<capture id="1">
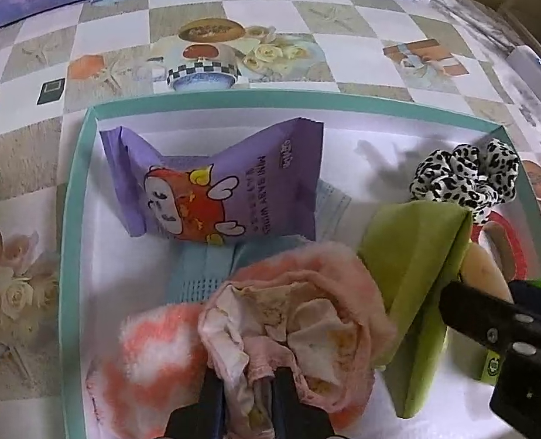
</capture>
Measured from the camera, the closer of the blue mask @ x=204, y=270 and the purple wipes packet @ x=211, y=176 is the purple wipes packet.
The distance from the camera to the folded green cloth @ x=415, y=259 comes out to fourteen centimetres.
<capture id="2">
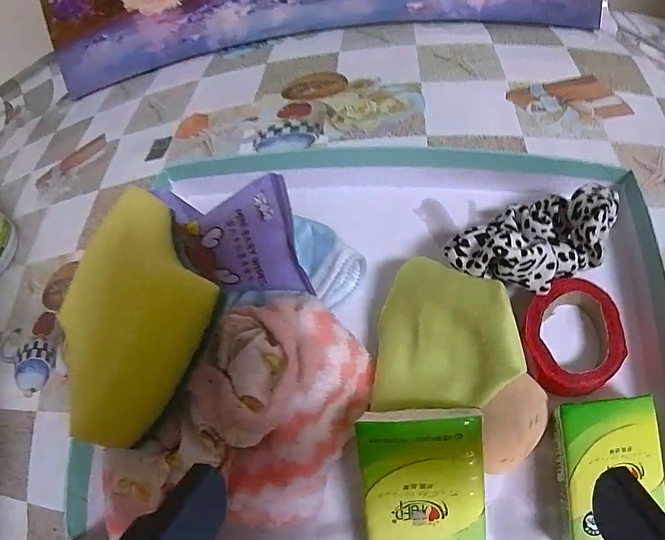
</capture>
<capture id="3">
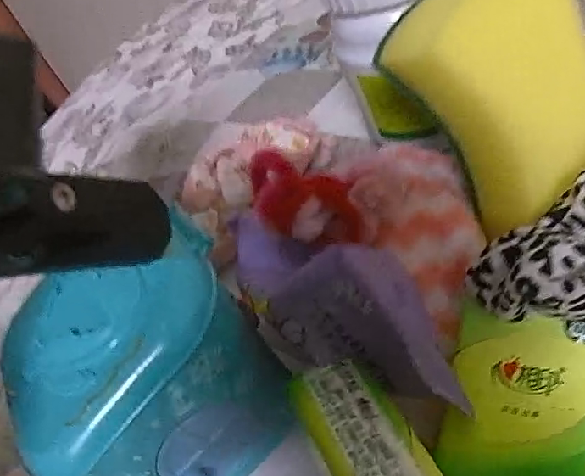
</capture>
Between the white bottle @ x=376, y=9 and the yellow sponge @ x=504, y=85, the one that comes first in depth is the yellow sponge.
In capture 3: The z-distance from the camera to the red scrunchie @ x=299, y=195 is sixteen centimetres.
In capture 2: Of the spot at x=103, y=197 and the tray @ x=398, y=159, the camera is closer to the tray @ x=398, y=159.
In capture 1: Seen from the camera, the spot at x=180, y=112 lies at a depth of twenty centimetres.
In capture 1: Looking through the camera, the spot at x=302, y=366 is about eleven centimetres away.
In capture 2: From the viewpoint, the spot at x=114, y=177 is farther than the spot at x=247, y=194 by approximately fifteen centimetres.
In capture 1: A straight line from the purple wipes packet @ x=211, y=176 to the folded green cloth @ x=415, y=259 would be nine centimetres long.
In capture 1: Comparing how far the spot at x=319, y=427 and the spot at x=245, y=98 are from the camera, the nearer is the spot at x=319, y=427.
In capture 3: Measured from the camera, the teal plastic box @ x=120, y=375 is thirteen centimetres away.
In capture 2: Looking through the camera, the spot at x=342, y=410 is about seventeen centimetres away.
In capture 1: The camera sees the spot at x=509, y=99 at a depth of thirty-one centimetres.
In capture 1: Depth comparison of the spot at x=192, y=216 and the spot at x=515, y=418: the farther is the spot at x=192, y=216.
